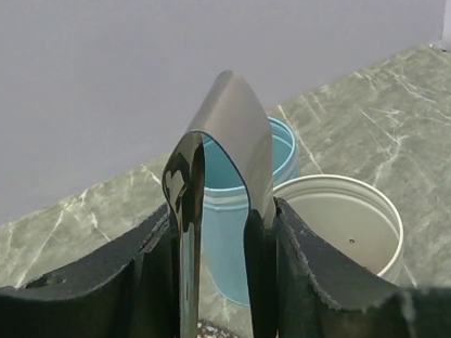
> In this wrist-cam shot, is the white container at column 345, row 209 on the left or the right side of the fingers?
Right, no doubt.
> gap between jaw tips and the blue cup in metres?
Around 0.183 m to the blue cup.
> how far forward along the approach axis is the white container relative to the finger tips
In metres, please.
The white container: 0.098 m.
